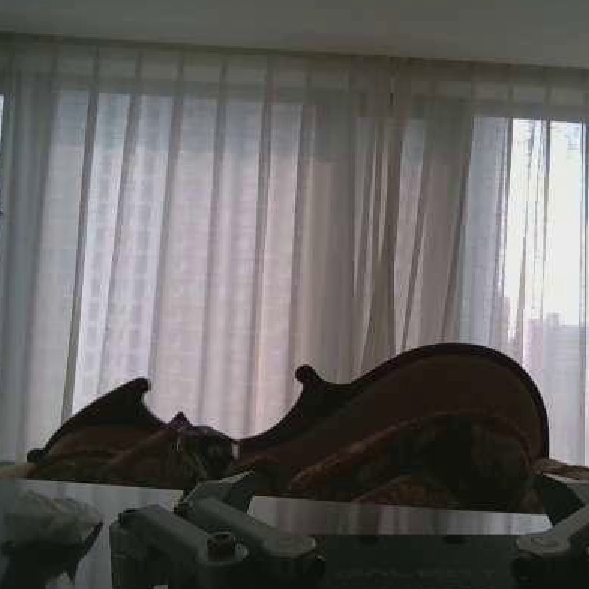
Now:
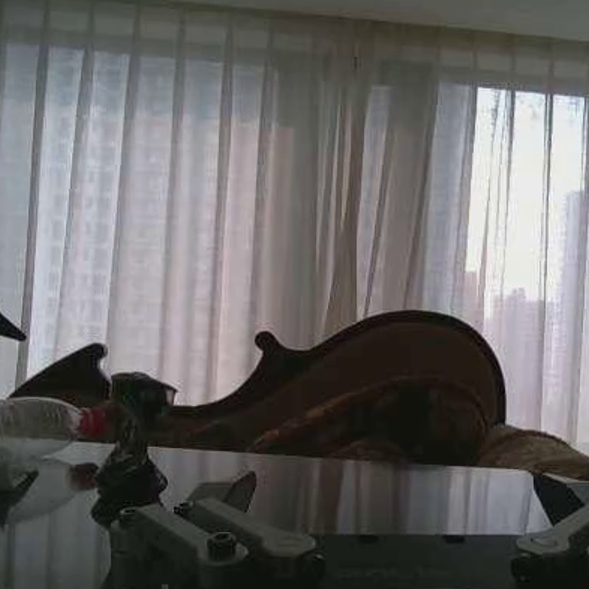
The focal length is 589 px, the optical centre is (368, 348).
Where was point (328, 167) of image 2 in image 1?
[365, 200]
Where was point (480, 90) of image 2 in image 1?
[515, 122]
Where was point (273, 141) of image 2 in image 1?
[311, 177]
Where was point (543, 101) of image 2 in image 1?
[579, 130]
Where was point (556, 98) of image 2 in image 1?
out of view
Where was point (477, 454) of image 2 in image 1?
[521, 490]
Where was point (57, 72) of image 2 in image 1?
[106, 116]
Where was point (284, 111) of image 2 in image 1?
[321, 147]
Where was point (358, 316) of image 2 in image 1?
[396, 349]
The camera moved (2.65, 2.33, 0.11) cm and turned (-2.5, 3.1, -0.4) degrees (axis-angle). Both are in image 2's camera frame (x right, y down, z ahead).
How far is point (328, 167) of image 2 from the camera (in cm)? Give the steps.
In image 1: (365, 200)
Lens distortion: small
Without the rotation = (365, 200) rotated by (2.5, -3.1, 0.4) degrees = (334, 172)
Parallax in x = 334 - 328 = 6 px, too small to triangulate
Depth ~ 253.1 cm
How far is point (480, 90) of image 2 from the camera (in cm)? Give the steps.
In image 1: (515, 122)
Lens distortion: small
Without the rotation = (515, 122) rotated by (2.5, -3.1, 0.4) degrees = (486, 96)
Parallax in x = 486 - 480 = 6 px, too small to triangulate
Depth ~ 259.8 cm
